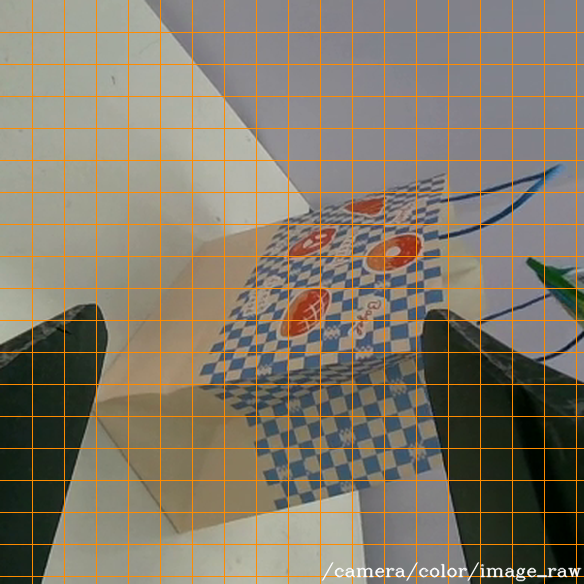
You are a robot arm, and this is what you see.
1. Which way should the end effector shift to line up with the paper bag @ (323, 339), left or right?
right
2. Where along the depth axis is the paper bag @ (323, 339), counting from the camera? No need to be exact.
16 inches
